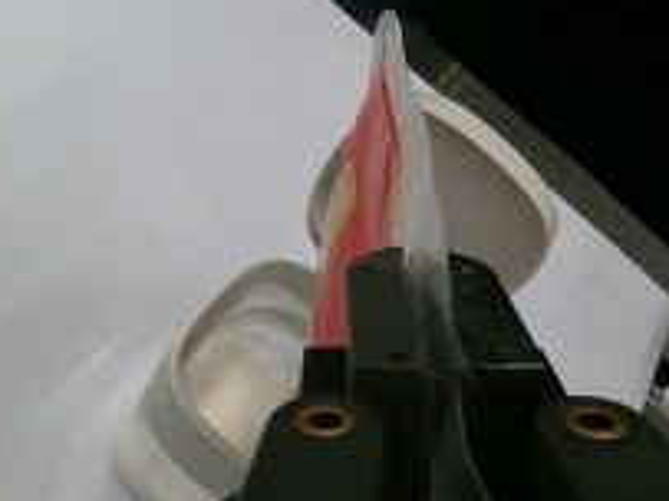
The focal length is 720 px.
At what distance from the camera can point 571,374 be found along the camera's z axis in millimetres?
424

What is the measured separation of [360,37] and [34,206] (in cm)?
25.5

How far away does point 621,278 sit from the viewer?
48.4 cm

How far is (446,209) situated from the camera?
227 millimetres

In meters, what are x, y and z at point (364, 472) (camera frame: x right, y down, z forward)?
(0.003, 0.021, 0.067)

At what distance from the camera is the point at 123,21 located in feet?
1.35

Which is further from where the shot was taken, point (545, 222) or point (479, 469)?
point (545, 222)

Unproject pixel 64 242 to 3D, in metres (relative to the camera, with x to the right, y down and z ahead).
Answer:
(-0.125, -0.003, 0.333)

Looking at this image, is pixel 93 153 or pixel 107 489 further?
pixel 93 153

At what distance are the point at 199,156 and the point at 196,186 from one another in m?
0.02

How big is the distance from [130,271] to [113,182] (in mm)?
49

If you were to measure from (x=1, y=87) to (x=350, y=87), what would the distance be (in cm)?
20.7

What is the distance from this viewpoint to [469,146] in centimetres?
20.9

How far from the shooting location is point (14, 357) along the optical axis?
0.30m

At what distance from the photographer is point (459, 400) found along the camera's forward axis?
0.275 feet

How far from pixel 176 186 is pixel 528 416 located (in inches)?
12.34

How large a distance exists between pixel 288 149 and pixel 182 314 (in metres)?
0.13

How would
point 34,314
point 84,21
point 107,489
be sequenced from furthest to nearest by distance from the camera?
point 84,21 > point 34,314 > point 107,489

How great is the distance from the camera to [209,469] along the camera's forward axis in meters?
0.22

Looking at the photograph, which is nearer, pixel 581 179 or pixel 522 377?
pixel 522 377

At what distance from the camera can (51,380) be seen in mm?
299

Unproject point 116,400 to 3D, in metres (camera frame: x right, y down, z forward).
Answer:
(-0.094, 0.065, 0.306)

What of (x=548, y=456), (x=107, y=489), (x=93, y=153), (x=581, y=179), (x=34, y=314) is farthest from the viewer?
(x=581, y=179)
